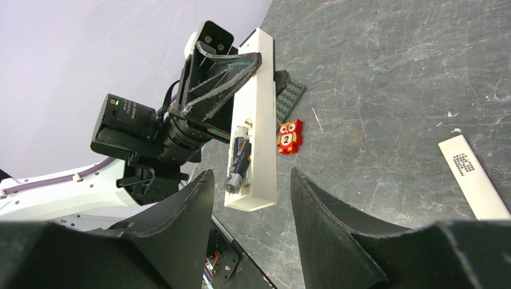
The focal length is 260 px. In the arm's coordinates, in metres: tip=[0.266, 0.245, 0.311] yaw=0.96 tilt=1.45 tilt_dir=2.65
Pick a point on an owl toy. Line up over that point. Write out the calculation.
Owl toy: pixel (290, 129)
Where the gripper would land: (272, 183)
Offset right in the image ≈ -0.174 m (as if seen from straight overhead; perspective puts the point's pixel right of the landing spot)
Offset up in the image ≈ 0.237 m
Image right, in the arm's axes = (cos(yaw), sin(yaw)) = (cos(0.96), sin(0.96)) = (0.574, 0.819)
Image up, in the arm's axes = (-sin(yaw), cos(yaw)) = (-0.819, 0.574)
Move = offset right × image right + offset up × image up = -0.174 × (0.574, 0.819) + 0.237 × (-0.819, 0.574) = (-0.294, -0.006) m
Goal = tip + move = (0.266, 0.245) + (-0.294, -0.006) = (-0.028, 0.239) m
Distance to move = √((-0.294)² + (-0.006)²) = 0.294 m
Lined up already (within 0.02 m)? 0.294 ≥ 0.02, so no
